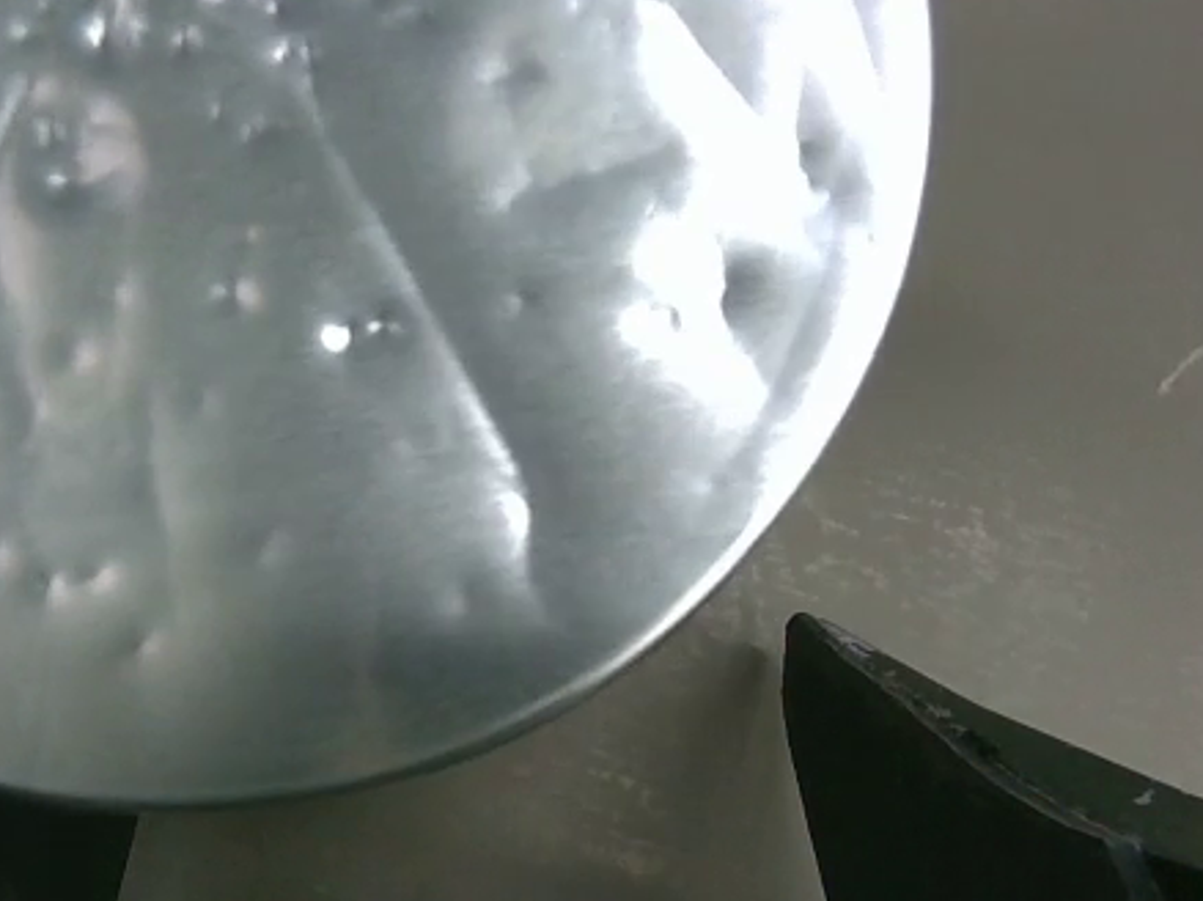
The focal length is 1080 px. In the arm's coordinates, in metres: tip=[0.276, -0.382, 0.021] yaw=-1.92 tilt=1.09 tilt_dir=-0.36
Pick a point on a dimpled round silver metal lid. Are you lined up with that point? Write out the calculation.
Dimpled round silver metal lid: at (199, 322)
Going straight down, the gripper lands at: (465, 648)
Offset right in the picture ≈ -0.014 m
Offset up in the picture ≈ 0.007 m
Picture right, in the arm's axes = (cos(yaw), sin(yaw)) = (cos(-1.92), sin(-1.92)) = (-0.342, -0.940)
Picture up, in the arm's axes = (-sin(yaw), cos(yaw)) = (0.940, -0.342)
Move = offset right × picture right + offset up × picture up = -0.014 × (-0.342, -0.940) + 0.007 × (0.940, -0.342) = (0.011, 0.011) m
Goal = tip + move = (0.276, -0.382) + (0.011, 0.011) = (0.287, -0.371) m
Distance to move = √(0.011² + 0.011²) = 0.016 m
Lined up (within 0.02 m)? 0.016 < 0.02, so yes
